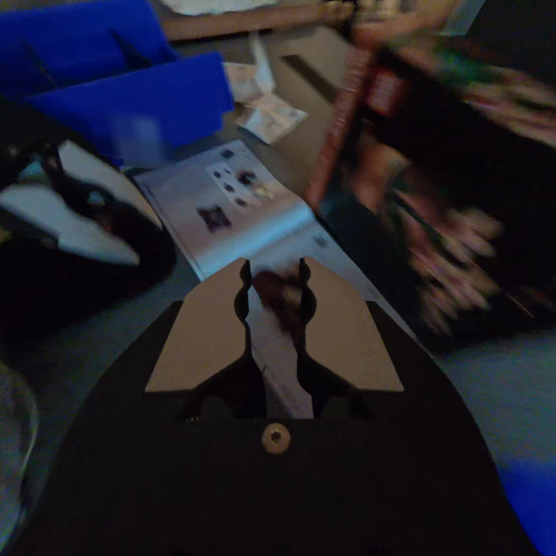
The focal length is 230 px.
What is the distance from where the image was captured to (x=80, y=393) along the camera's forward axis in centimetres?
21.8

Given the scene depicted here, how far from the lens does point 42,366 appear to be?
22.4cm

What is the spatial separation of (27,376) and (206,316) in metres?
0.260

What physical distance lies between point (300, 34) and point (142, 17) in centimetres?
38.9

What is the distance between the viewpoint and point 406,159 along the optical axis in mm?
187

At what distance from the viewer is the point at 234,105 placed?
0.429 m

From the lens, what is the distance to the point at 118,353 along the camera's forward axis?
235mm

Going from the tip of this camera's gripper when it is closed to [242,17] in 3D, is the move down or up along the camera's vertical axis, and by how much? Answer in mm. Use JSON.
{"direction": "up", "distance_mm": 564}

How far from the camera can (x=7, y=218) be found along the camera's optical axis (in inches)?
6.30

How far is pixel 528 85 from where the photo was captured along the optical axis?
15.4cm

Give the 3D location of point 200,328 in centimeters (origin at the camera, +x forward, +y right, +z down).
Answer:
(8.1, -2.7, 1.7)

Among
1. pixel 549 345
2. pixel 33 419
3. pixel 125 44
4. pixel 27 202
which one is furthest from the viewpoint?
pixel 125 44

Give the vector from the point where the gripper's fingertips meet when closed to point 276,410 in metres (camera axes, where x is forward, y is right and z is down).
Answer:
(0.085, 0.000, 0.140)

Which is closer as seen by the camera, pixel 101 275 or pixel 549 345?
pixel 101 275

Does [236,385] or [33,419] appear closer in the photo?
[236,385]

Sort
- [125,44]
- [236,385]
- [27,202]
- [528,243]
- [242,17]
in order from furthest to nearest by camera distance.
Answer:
[242,17] → [125,44] → [27,202] → [528,243] → [236,385]

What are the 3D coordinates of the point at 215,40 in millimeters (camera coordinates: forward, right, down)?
(521, -139, -532)

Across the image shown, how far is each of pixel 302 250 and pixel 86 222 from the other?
0.223m

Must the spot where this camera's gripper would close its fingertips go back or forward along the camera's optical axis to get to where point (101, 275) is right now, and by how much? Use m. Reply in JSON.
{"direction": "forward", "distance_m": 0.110}

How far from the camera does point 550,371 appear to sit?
273mm

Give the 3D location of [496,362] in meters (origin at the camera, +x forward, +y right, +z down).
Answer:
(0.271, 0.253, 0.098)

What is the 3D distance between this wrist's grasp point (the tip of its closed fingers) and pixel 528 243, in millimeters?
160

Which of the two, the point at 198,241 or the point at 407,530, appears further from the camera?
the point at 198,241

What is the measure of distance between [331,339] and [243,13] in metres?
0.746

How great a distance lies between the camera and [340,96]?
0.214 meters

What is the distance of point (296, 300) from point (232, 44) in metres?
0.616

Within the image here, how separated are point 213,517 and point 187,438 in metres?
0.014
